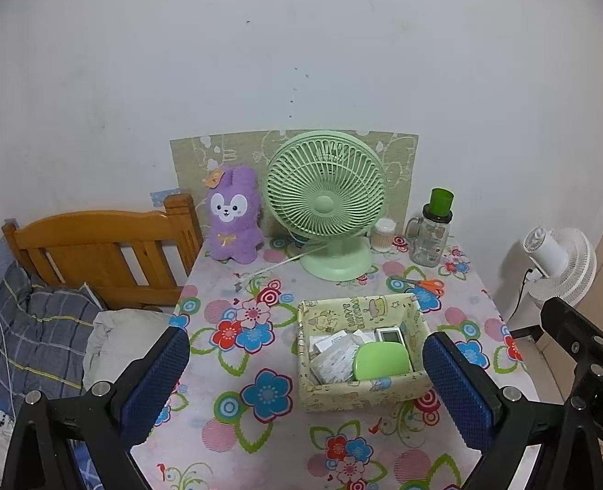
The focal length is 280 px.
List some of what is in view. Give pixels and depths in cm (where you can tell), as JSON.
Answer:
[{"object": "purple plush rabbit", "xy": [233, 215], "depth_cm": 61.6}, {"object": "screen", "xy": [390, 335]}, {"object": "pale yellow patterned box", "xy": [363, 389], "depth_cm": 31.6}, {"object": "small jar", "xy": [382, 234], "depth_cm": 66.1}, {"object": "green desk fan", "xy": [326, 204], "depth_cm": 45.5}, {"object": "green lid", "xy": [440, 202], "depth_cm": 54.6}]

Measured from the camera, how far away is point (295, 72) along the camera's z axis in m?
0.514

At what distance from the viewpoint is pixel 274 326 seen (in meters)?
0.517

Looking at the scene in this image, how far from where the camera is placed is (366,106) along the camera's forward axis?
1.835 feet

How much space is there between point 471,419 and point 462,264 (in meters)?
0.681

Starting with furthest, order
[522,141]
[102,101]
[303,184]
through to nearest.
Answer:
[522,141] > [102,101] > [303,184]

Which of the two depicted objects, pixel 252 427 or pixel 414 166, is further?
pixel 414 166

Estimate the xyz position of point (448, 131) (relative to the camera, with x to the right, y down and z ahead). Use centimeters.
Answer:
(35.9, -27.9, 58.3)

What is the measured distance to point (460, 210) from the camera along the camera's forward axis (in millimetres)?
711

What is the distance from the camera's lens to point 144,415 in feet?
0.216

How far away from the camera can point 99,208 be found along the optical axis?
69.0 centimetres

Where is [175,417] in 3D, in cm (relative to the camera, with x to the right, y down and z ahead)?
(-20.4, 27.6, 35.8)

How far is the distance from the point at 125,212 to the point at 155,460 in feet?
2.067

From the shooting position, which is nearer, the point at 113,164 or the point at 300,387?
the point at 300,387

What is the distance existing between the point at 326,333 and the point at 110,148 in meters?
0.696

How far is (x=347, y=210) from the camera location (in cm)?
46.2

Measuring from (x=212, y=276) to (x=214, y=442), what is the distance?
0.383 meters

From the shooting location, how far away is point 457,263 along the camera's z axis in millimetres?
642
